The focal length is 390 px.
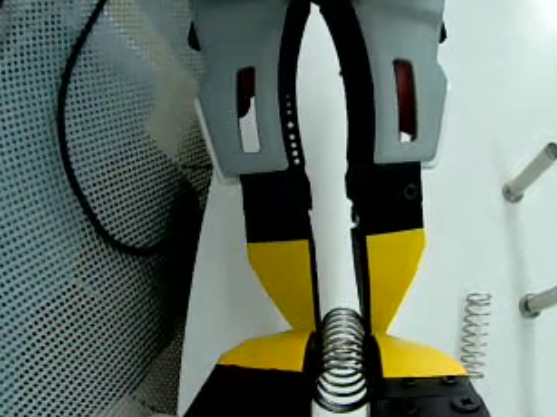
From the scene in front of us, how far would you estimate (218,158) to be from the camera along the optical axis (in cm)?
12.2

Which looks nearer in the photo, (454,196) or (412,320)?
(412,320)

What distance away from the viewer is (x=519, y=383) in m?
0.184

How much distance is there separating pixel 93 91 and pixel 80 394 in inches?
7.01

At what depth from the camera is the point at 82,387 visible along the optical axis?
18.7 centimetres

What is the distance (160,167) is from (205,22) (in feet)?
0.509

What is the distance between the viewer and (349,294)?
21.5 cm

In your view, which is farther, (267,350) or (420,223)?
(420,223)

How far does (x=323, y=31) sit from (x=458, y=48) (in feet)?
0.410

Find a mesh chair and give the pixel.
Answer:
[8,232]

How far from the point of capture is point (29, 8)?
0.513 feet

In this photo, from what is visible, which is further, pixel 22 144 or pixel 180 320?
pixel 180 320

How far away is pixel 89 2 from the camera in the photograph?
190 millimetres

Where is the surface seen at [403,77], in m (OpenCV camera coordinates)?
(0.039, -0.041, 0.111)

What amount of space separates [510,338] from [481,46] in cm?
26.2

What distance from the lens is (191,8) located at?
0.110m

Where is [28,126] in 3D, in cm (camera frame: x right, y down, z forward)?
(-13.6, -3.7, 17.1)

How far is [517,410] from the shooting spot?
0.177 metres
